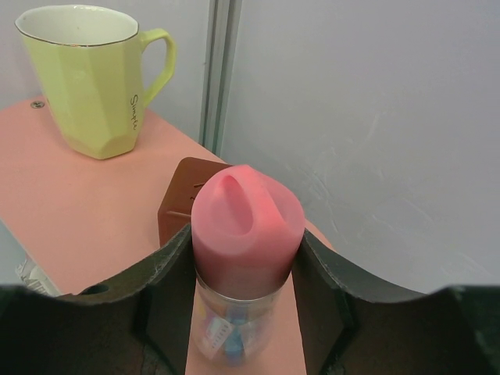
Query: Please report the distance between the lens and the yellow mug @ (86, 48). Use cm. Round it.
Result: 20 cm
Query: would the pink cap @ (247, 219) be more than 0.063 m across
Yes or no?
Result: No
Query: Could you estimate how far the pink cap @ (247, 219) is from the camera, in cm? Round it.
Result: 11 cm
